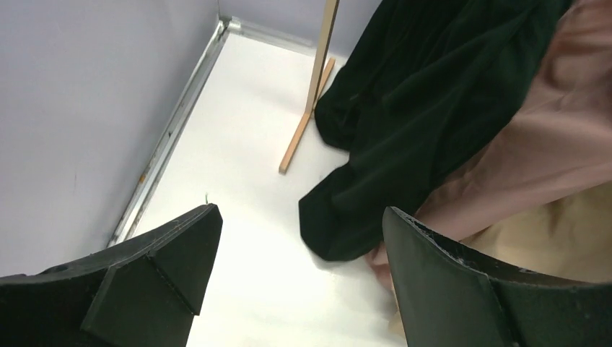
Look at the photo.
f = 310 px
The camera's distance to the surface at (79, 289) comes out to 0.06 meters.
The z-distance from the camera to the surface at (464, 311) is 0.07 meters.
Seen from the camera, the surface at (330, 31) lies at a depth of 0.41 meters.
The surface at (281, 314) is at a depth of 0.48 meters.
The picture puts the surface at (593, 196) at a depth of 0.28 meters.
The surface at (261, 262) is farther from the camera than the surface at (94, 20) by 0.15 meters.
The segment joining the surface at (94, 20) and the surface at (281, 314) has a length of 0.45 meters.
